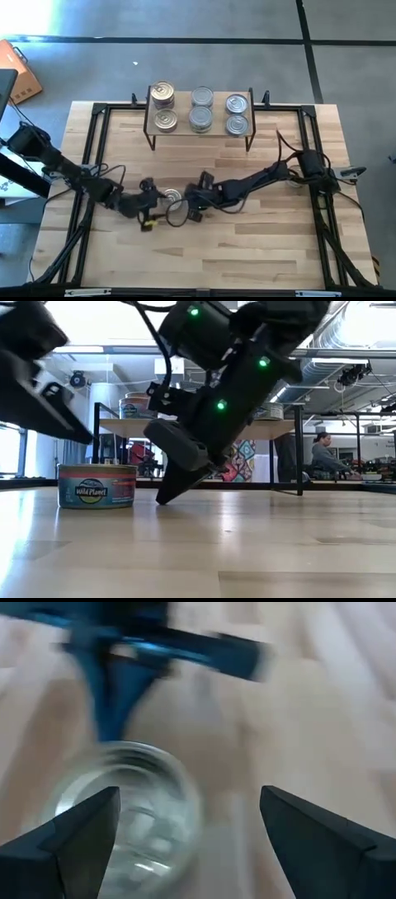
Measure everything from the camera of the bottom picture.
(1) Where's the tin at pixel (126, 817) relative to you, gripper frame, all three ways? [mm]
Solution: 38 mm to the left, 43 mm down, 51 mm forward.
